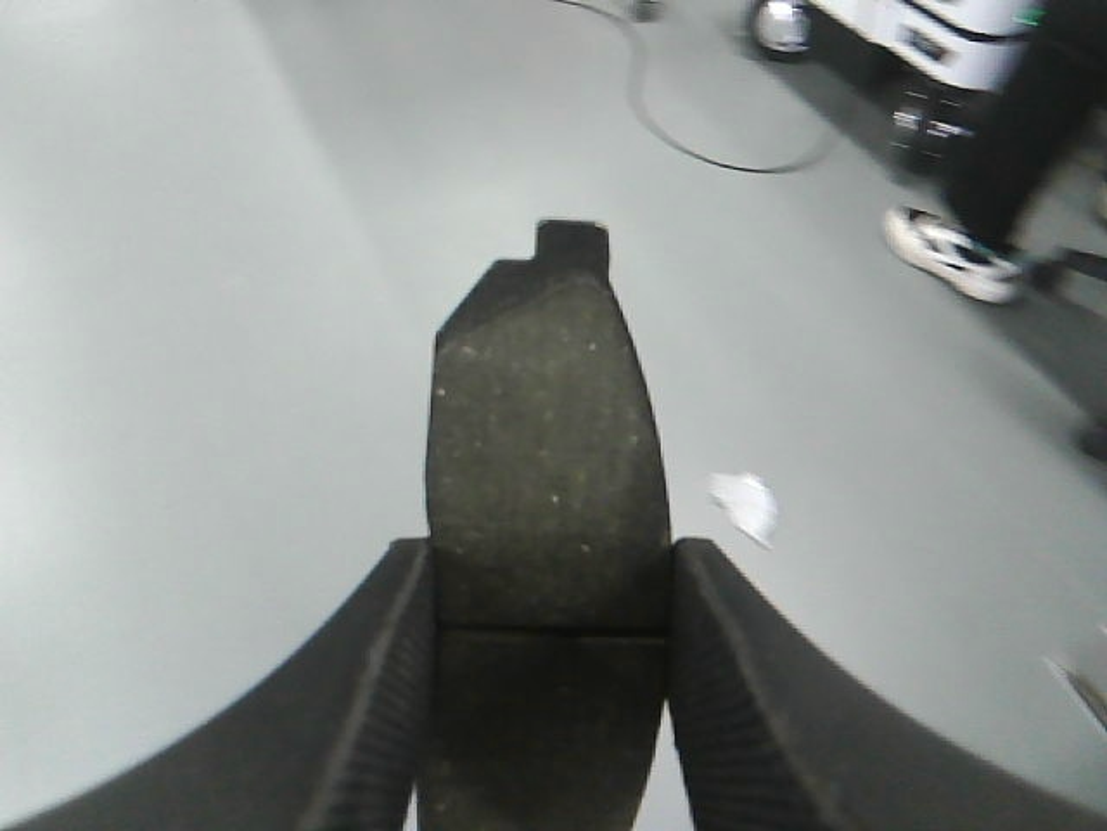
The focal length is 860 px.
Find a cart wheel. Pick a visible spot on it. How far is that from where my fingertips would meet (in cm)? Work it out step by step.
Where the fingertips would meet: at (550, 605), depth: about 12.0 cm
Cart wheel: at (779, 25), depth: about 220.5 cm
Forward = object depth - fingertip depth = 220.5 - 12.0 = 208.5 cm
Right of the fingertips: about 58.4 cm
Down from the fingertips: about -96.3 cm
Distance = sqrt(forward^2 + right^2 + down^2) = sqrt(208.5^2 + 58.4^2 + (-96.3)^2) = 237.0 cm
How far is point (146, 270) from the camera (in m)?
1.655
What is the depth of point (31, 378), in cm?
147.9
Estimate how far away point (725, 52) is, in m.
2.248
